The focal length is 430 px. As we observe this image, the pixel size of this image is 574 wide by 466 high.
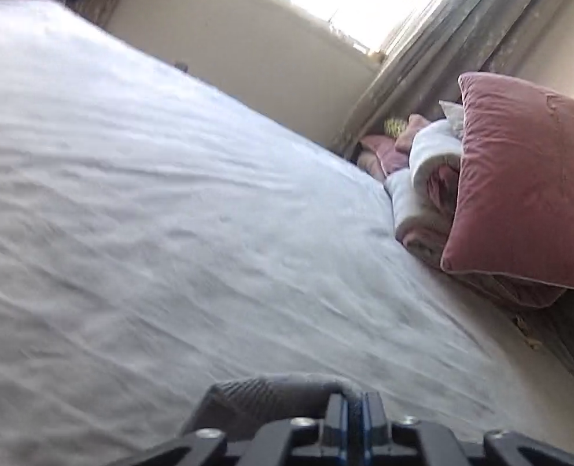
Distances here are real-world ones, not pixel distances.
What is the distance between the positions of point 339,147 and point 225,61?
835 millimetres

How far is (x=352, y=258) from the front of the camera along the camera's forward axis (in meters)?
0.71

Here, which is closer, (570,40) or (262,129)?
(262,129)

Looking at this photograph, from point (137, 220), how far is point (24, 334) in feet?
0.73

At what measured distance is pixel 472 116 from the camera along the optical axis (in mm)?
985

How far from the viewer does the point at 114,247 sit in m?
0.39

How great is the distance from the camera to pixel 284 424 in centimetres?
9.9

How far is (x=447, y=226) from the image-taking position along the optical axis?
38.34 inches

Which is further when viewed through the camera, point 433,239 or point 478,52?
point 478,52

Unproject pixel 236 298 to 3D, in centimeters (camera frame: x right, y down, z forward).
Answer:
(-5.1, 6.4, 43.0)

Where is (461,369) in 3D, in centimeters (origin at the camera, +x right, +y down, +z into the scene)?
(24.3, 18.9, 54.9)

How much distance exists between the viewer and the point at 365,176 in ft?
4.99

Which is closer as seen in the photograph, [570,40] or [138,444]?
[138,444]

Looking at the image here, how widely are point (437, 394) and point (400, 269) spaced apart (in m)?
0.36

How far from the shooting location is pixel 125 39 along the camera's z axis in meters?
2.30

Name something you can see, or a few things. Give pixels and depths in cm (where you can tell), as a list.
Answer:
- sweater [265,395]
- maroon pillow [525,199]: 78.4 cm

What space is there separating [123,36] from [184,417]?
2.59m

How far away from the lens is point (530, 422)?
51.1cm
